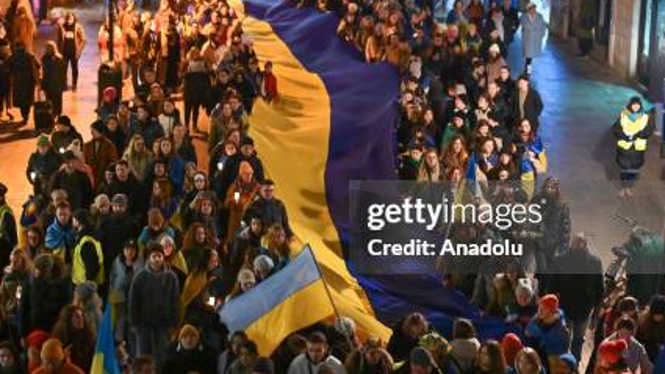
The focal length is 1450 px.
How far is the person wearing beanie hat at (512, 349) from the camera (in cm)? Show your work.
Edges: (511, 332), (511, 366)
Real size ≈ 27.0 cm
Size in pixels = 366 - 332 = 34 px
Distance = focal length * real size / size in pixels = 1450 * 27.0 / 34 = 1151.5 cm
